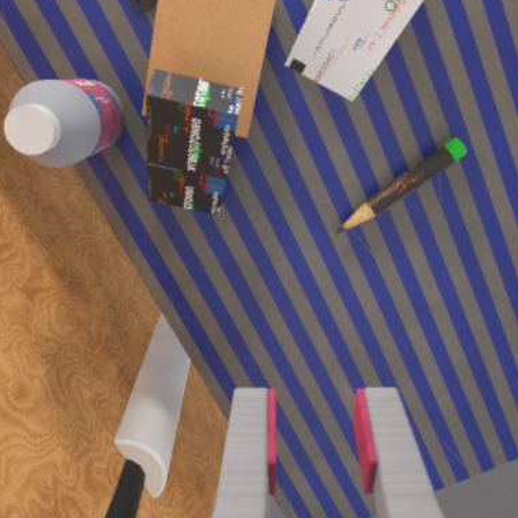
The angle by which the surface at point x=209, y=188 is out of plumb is 49 deg.
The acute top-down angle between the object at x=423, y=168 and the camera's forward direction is 56 deg.
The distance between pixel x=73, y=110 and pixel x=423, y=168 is 29.0 cm.
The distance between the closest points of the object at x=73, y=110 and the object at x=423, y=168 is 21.0 cm.
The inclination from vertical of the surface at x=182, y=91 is 41 deg.
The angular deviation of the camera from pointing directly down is 19 deg.
